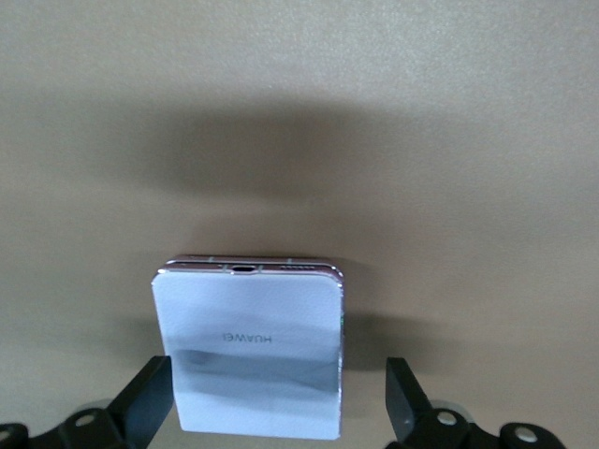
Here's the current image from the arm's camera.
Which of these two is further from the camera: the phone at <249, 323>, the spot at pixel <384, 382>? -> spot at pixel <384, 382>
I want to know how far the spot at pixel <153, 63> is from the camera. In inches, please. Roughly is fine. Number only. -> 5
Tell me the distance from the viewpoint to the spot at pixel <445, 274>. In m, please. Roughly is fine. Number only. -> 0.15
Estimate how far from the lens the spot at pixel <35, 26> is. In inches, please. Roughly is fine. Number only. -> 5
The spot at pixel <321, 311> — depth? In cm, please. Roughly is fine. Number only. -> 14
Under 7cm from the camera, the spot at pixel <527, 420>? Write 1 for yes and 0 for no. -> 0
